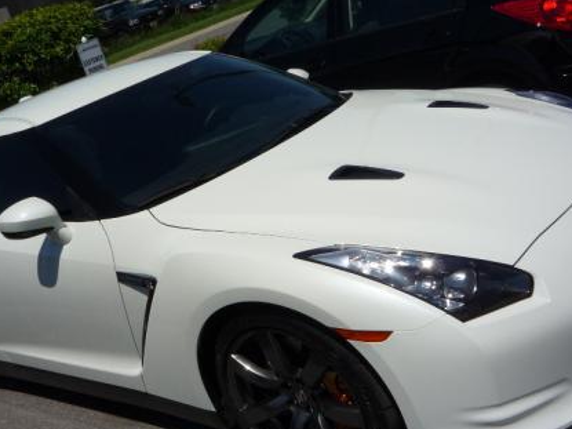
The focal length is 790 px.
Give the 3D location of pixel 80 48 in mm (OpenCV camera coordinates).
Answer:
(-2534, -2040, 9741)

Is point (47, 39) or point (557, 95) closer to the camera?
point (557, 95)

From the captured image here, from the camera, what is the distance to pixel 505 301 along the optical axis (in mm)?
2248

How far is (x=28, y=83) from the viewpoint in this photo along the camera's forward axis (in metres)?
14.9

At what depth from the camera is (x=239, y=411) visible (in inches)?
112

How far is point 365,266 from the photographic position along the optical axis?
238cm

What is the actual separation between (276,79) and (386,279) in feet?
6.50

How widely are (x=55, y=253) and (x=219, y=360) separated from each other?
32.9 inches

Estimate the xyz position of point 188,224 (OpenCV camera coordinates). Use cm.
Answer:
(-35, 3, 281)

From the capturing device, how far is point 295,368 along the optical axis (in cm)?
263

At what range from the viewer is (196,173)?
3.18 meters

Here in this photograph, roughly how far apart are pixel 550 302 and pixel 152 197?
1.52 m

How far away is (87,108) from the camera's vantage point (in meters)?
3.55

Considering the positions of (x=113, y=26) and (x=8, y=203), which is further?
(x=113, y=26)

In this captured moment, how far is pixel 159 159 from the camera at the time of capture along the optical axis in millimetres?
3261

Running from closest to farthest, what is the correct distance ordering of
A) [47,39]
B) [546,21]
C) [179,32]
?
[546,21] < [47,39] < [179,32]

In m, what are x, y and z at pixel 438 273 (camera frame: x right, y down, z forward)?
(0.44, 0.17, 2.31)

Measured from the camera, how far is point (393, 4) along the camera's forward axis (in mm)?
5448

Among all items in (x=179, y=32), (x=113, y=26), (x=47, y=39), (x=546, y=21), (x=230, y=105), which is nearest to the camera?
(x=230, y=105)

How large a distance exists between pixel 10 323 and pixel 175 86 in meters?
1.33

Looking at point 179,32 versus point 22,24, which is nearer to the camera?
point 22,24

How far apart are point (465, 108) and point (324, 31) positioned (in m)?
2.54

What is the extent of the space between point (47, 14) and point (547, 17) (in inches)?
478
